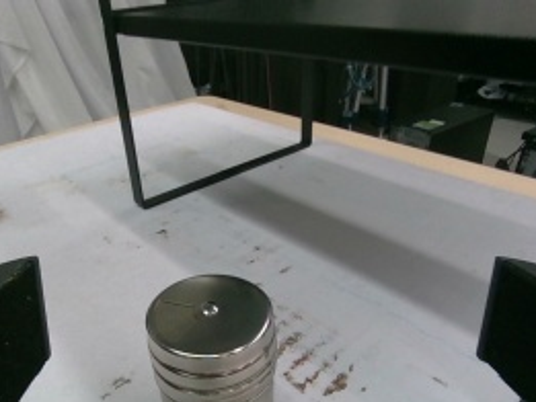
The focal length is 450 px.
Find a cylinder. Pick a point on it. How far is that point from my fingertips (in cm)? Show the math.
Where the fingertips would meet: at (256, 271), depth ≈ 11.2 cm
Cylinder: at (212, 386), depth ≈ 12.8 cm
Forward = object depth - fingertip depth = 12.8 - 11.2 = 1.6 cm
Right of the fingertips ≈ -1.1 cm
Down from the fingertips ≈ 3.4 cm
Straight-line distance = sqrt(forward^2 + right^2 + down^2) = sqrt(1.6^2 + (-1.1)^2 + 3.4^2) = 3.9 cm
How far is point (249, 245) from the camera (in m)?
0.320
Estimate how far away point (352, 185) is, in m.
0.397
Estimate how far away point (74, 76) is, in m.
1.766
